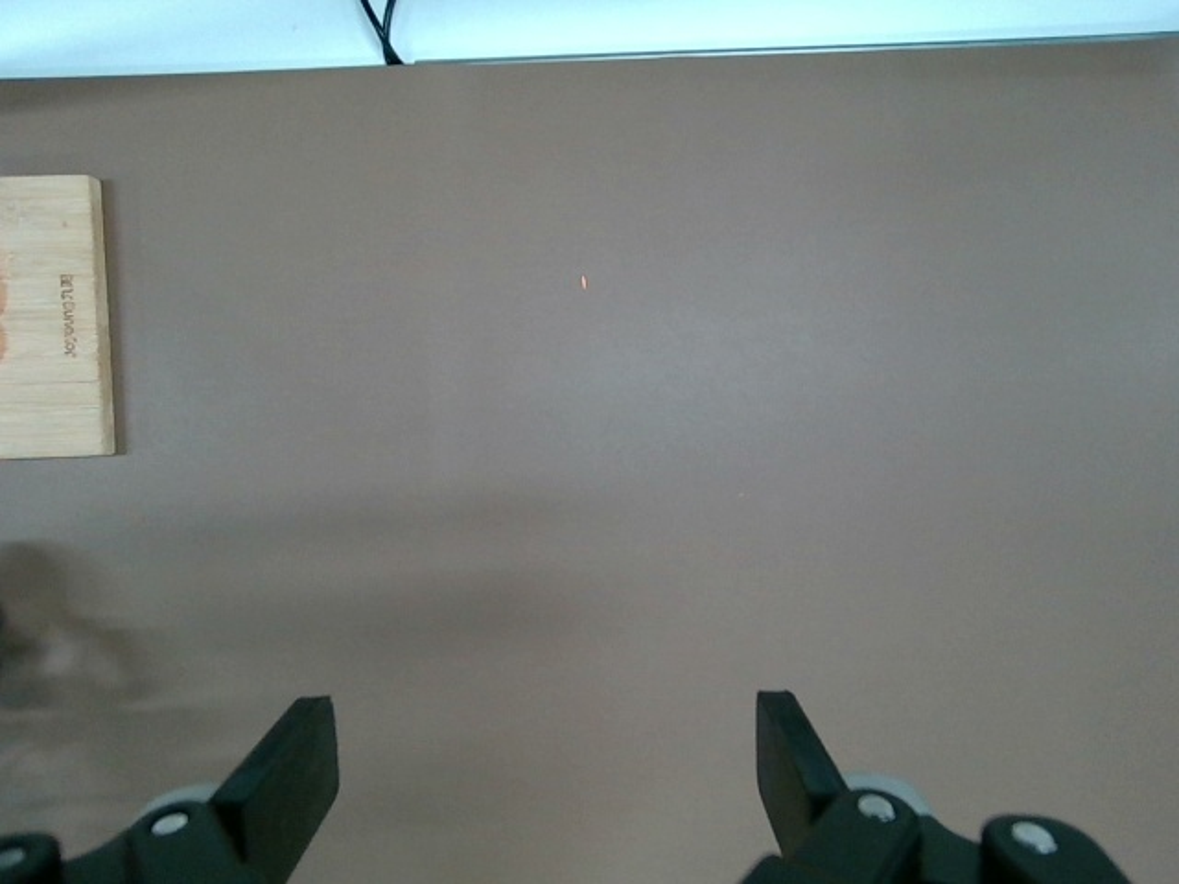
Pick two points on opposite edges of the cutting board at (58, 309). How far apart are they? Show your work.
True size: about 23.4 cm
Edge pixels: (58, 177), (58, 455)
Apparent size = 455 - 177 = 278 px
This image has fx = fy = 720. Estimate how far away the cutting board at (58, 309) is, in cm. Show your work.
Depth = focal length * true size / apparent size = 720 * 23.4 / 278 = 60.6 cm
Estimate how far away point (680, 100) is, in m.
0.614
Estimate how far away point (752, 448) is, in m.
0.626
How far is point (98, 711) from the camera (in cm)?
62.8
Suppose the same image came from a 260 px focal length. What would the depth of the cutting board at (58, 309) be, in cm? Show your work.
Depth = focal length * true size / apparent size = 260 * 23.4 / 278 = 21.9 cm
